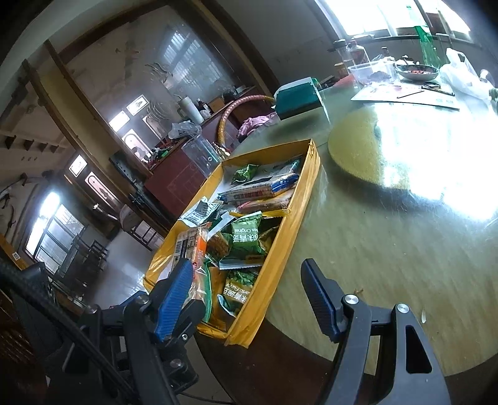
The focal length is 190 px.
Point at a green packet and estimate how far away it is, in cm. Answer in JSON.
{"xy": [244, 173], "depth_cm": 36.1}
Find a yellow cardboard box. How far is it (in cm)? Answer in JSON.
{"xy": [242, 331], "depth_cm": 15.1}
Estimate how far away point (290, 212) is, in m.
0.212
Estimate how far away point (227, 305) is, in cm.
17.5
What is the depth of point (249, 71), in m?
1.407
